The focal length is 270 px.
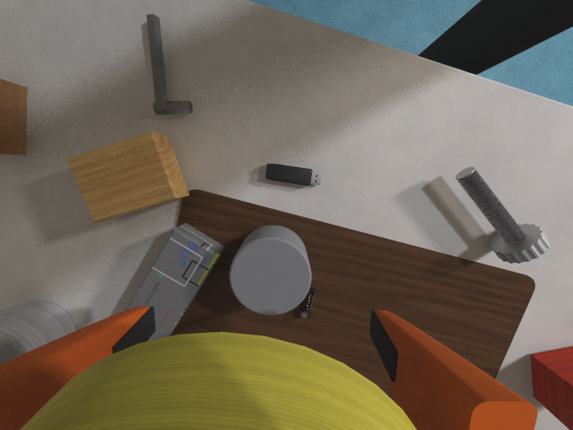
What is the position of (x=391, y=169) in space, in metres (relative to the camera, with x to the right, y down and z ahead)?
(0.072, -0.031, 0.182)

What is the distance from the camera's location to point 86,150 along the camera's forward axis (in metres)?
0.18

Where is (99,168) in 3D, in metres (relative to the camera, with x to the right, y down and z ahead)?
(-0.111, -0.028, 0.158)

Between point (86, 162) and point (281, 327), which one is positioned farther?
point (281, 327)

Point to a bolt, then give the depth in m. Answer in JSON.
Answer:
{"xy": [308, 304], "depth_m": 0.190}

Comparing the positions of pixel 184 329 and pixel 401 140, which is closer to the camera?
pixel 401 140

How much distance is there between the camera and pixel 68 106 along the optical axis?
17.5cm

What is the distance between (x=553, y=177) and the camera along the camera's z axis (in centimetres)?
18.4

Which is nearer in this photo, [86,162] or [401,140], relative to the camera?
[86,162]

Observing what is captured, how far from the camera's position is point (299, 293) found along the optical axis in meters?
0.16

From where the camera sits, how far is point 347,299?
19.6 cm

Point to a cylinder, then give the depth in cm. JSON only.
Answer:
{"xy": [270, 271], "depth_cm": 15.4}

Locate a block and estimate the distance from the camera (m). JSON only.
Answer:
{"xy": [128, 176], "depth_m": 0.159}

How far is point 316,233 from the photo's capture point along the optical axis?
18.8 cm

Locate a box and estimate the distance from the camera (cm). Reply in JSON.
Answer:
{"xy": [177, 277], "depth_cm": 17.1}

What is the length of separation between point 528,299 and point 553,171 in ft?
0.31

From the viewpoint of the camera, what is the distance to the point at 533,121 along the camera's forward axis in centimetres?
17.8

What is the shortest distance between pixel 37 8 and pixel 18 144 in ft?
0.28

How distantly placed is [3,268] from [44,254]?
0.03 metres

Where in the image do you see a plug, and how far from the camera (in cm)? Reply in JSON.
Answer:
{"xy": [292, 174], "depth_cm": 17.6}

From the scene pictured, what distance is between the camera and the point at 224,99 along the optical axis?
0.17 metres

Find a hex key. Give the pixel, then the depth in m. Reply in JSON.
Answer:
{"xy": [159, 73], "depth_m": 0.165}

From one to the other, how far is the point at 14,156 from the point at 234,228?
15.5 cm
